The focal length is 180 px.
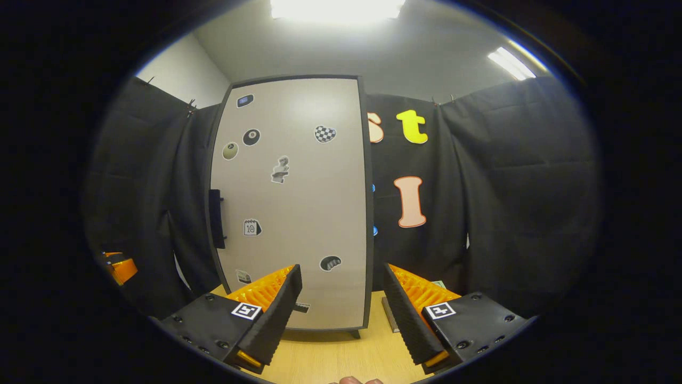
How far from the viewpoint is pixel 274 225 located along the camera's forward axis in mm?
330

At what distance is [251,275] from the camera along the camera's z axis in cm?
31.9

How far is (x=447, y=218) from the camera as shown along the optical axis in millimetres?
806

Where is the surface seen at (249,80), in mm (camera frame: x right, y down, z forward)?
(-251, -357, 306)

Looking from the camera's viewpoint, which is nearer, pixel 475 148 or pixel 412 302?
pixel 412 302

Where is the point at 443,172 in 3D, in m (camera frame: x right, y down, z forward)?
(0.597, -0.162, 0.871)

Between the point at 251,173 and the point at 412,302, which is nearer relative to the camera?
the point at 412,302

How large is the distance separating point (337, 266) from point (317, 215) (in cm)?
14.0

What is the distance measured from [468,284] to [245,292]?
0.982m

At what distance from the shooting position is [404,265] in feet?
3.158

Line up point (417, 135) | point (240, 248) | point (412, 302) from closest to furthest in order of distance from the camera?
point (412, 302) < point (240, 248) < point (417, 135)

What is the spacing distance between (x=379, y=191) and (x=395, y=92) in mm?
901

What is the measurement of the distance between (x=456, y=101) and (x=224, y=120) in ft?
4.117

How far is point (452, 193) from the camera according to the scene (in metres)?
0.809

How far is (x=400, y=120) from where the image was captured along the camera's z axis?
1043mm

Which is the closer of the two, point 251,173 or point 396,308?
point 396,308

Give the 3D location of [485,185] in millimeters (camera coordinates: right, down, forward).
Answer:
(716, -58, 627)

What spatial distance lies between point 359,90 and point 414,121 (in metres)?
0.865

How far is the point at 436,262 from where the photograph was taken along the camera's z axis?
0.804 metres

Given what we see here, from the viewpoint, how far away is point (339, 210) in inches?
13.80

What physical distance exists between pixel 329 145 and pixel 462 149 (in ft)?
2.780

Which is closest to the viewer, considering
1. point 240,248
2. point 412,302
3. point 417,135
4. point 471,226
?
point 412,302

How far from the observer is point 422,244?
91.5 centimetres
